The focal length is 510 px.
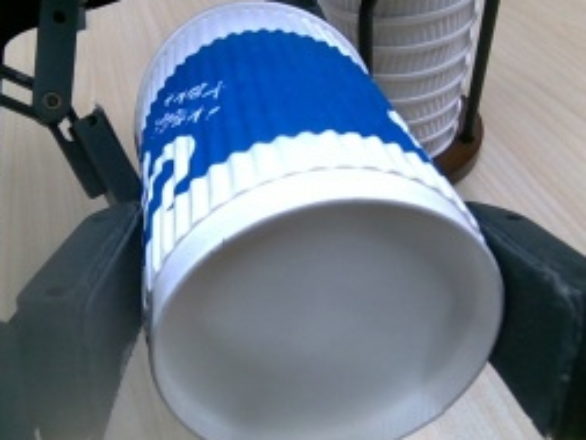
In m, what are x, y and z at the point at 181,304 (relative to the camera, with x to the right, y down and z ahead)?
(-0.016, 0.012, 0.070)

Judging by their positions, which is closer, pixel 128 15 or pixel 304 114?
pixel 304 114

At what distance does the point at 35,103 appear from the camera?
13.1 cm

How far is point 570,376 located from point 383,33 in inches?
7.36

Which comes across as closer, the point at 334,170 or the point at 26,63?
the point at 334,170

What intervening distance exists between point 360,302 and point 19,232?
0.297 m

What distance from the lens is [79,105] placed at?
38.8cm

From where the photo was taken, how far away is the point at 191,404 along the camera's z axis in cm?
8.0

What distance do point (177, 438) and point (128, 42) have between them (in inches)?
13.72

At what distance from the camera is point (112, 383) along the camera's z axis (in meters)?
0.078

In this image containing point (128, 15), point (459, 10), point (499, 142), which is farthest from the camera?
point (128, 15)

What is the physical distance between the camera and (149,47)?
0.428m

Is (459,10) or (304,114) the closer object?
(304,114)

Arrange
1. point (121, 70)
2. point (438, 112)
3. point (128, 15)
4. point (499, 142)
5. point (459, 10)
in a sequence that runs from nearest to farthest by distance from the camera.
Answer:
point (459, 10)
point (438, 112)
point (499, 142)
point (121, 70)
point (128, 15)

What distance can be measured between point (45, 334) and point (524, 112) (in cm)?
32.5

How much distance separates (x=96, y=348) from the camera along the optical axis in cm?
7.1

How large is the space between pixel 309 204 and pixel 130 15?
18.72 inches

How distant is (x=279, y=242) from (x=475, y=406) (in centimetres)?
18.7

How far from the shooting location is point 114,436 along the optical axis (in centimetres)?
22.5

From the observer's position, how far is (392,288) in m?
0.079

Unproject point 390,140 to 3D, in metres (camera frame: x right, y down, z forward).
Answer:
(0.015, -0.012, 0.079)

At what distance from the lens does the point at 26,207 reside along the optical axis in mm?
324

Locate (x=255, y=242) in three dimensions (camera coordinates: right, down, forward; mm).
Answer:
(-5, 3, 68)
